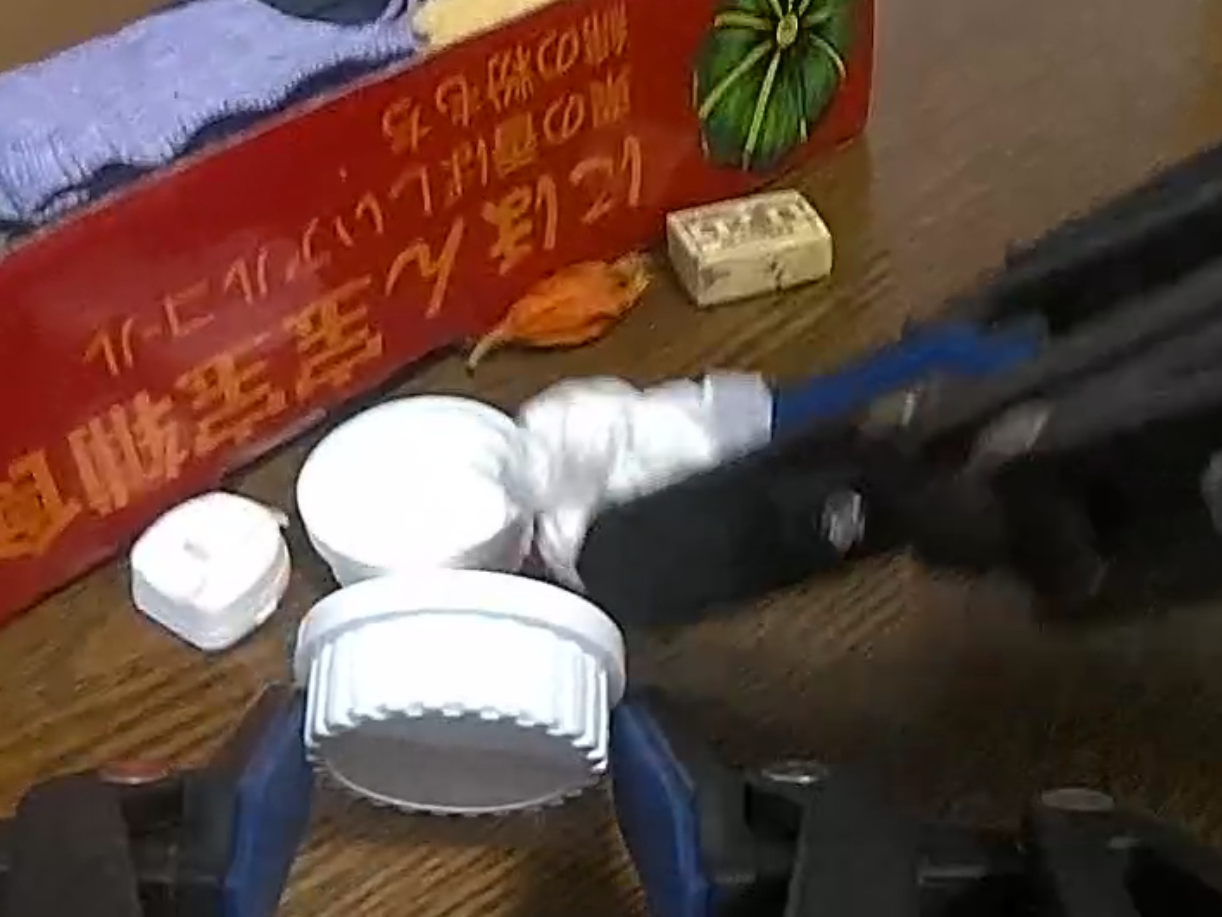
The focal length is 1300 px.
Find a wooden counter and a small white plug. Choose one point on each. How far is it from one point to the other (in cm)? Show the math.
Wooden counter: pixel (1081, 726), depth ≈ 17.8 cm
Small white plug: pixel (211, 572), depth ≈ 21.8 cm
Gap across the image ≈ 14.0 cm
Depth gap = 21.8 − 17.8 = 4.0 cm
Total distance = √(gap across the image² + depth gap²) = √(14.0² + 4.0²) = 14.6 cm
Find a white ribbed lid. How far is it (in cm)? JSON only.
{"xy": [459, 693], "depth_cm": 13.6}
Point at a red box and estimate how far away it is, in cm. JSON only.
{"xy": [132, 380], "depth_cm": 21.5}
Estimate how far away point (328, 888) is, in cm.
17.8
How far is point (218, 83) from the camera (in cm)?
25.0
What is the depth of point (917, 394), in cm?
13.6
